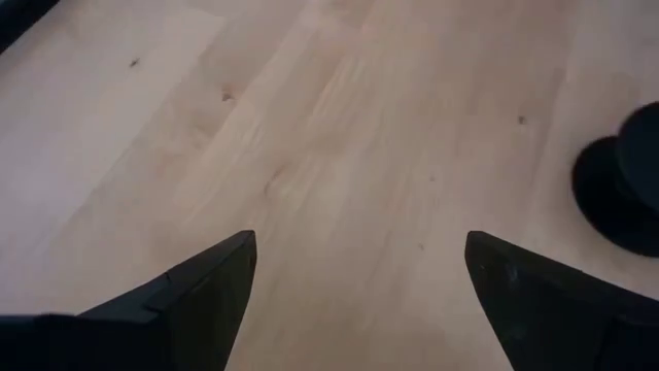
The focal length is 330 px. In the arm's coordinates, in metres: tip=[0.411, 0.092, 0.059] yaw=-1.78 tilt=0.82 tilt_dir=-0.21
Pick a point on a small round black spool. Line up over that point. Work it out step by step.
Small round black spool: at (616, 166)
Where the gripper would land: (353, 282)
Offset right in the image ≈ 0.121 m
Offset up in the image ≈ 0.045 m
Image right, in the arm's axes = (cos(yaw), sin(yaw)) = (cos(-1.78), sin(-1.78)) = (-0.208, -0.978)
Image up, in the arm's axes = (-sin(yaw), cos(yaw)) = (0.978, -0.208)
Move = offset right × image right + offset up × image up = 0.121 × (-0.208, -0.978) + 0.045 × (0.978, -0.208) = (0.019, -0.128) m
Goal = tip + move = (0.411, 0.092) + (0.019, -0.128) = (0.430, -0.036) m
Distance to move = √(0.019² + (-0.128)²) = 0.129 m
Lined up already (within 0.02 m)? 0.129 ≥ 0.02, so no
